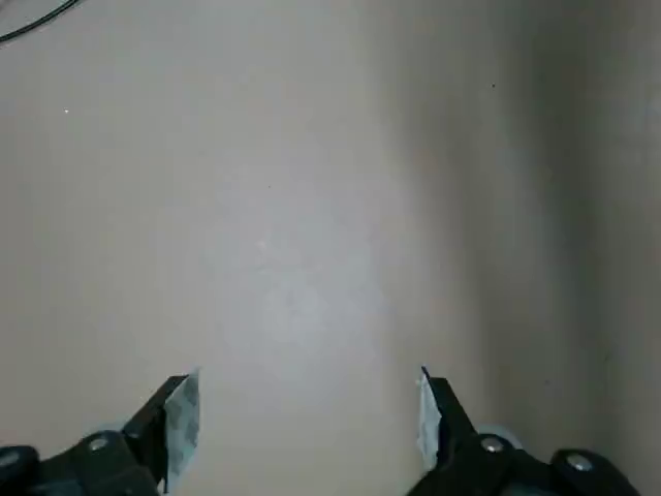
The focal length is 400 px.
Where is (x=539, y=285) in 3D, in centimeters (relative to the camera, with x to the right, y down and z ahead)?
(27.6, 4.3, 53.1)

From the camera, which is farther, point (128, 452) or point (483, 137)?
point (483, 137)

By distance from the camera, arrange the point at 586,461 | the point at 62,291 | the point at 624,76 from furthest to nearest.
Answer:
the point at 62,291, the point at 624,76, the point at 586,461

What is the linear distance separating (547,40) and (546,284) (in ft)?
0.983

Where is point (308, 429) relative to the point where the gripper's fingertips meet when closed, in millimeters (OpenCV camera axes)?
(-28, 217, 452)

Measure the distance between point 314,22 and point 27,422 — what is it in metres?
0.747

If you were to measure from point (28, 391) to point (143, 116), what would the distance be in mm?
476

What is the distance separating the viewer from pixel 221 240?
551 mm

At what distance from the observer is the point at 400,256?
53.7 centimetres

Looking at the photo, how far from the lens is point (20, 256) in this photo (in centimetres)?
57.9

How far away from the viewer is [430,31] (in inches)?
18.63

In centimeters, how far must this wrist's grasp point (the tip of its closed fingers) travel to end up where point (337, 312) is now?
40.7

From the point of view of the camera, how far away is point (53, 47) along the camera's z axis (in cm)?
51.1

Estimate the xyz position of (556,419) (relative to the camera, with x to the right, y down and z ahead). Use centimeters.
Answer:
(32.2, 23.8, 57.2)

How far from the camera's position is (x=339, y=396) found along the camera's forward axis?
591 millimetres

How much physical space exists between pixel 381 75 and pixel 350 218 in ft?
0.590

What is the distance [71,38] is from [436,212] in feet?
1.696

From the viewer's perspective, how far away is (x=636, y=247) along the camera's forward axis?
508 mm

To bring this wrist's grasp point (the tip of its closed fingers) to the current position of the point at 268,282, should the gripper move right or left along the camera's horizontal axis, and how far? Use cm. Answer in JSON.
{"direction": "left", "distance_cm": 8.1}

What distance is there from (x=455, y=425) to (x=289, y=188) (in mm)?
450

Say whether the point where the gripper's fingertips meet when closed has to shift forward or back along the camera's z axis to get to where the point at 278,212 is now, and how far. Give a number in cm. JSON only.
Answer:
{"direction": "forward", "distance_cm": 38.0}

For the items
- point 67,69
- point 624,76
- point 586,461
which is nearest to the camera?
point 586,461

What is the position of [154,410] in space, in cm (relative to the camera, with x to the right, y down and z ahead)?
(-5.1, 4.5, 11.4)

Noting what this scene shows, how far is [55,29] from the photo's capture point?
50.6cm

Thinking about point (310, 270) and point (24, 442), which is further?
point (24, 442)

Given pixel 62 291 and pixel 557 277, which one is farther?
pixel 62 291

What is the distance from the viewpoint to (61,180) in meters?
0.549
